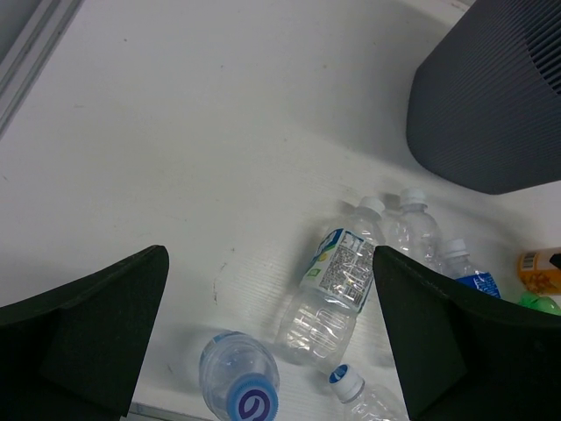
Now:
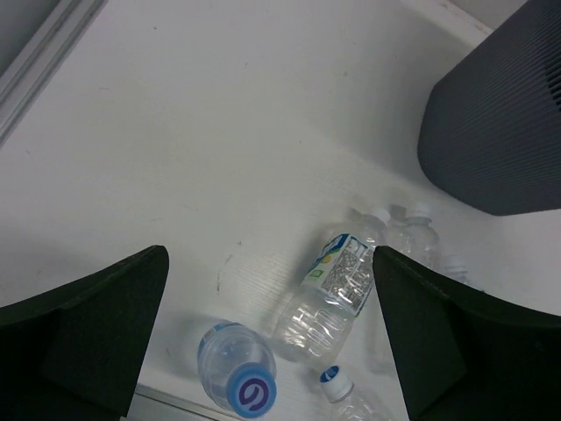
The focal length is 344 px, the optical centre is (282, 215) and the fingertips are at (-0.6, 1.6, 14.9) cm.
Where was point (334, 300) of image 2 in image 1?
[334, 298]
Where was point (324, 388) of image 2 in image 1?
[335, 388]
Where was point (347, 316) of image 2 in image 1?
[349, 313]
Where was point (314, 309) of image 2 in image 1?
[314, 309]
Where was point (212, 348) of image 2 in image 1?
[212, 360]
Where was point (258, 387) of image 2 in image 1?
[258, 398]
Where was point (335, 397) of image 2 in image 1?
[346, 397]
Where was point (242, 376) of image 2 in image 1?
[241, 388]
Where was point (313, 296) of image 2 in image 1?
[313, 295]
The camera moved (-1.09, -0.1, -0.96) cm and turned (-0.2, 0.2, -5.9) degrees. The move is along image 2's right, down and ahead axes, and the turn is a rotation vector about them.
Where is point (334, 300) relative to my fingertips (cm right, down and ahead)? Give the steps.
Same point in image 1: (334, 298)
Lens distortion: small
Corrected for the turn = (334, 298) rotated by (0.2, -0.2, 5.9) degrees = (324, 302)
Parallax in x = 324 − 334 = -10 px
Pixels from centre = 324 − 282 = 42 px
Depth = (focal length × move right − pixels from centre × move ahead) / parallax = (344 × (-1.09) − 42 × (-0.96)) / (-10) = (-374.96 − (-40.32)) / (-10) = -334.64 / (-10) = 33.5 cm
Right of the camera = (x − centre x) × depth / focal length = (334 − 282) × 33.5 / 344 = 5.1 cm
Down from the camera = (y − centre y) × depth / focal length = (300 − 215) × 33.5 / 344 = 8.3 cm
Offset = (right, down, depth) − fingertips = (5.1, 8.3, 33.5) − (-0.6, 1.6, 14.9) = (5.7, 6.7, 18.6) cm
Would the fingertips close on that exact spot? no
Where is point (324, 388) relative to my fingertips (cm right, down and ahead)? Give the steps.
Same point in image 1: (335, 388)
Lens distortion: small
Corrected for the turn = (335, 388) rotated by (0.2, -0.2, 5.9) degrees = (316, 391)
Parallax in x = 316 − 324 = -8 px, too small to triangulate
Estimated depth ≈ 34.3 cm
Right of the camera ≈ 4.2 cm
Down from the camera ≈ 17.4 cm
Offset = (right, down, depth) − fingertips = (4.2, 17.4, 34.3) − (-0.6, 1.6, 14.9) = (4.8, 15.8, 19.4) cm
Would the fingertips close on that exact spot? no
